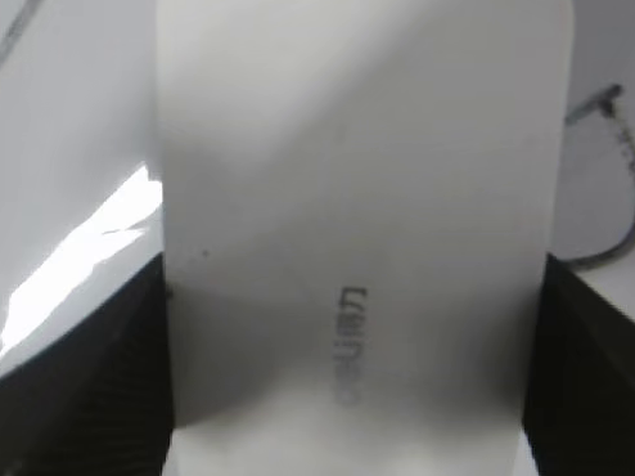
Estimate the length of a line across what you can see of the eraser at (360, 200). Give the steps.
Real size ~ 6.0 cm
Edges: (165, 200), (553, 200)
Apparent size = 553 - 165 = 388 px
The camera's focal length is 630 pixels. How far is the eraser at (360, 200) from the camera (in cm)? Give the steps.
Distance = focal length * real size / apparent size = 630 * 6.0 / 388 = 9.7 cm
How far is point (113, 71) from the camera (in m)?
0.139
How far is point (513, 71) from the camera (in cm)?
9.3
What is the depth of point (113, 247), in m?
0.152
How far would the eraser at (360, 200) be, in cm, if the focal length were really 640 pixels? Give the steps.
Distance = focal length * real size / apparent size = 640 * 6.0 / 388 = 9.9 cm
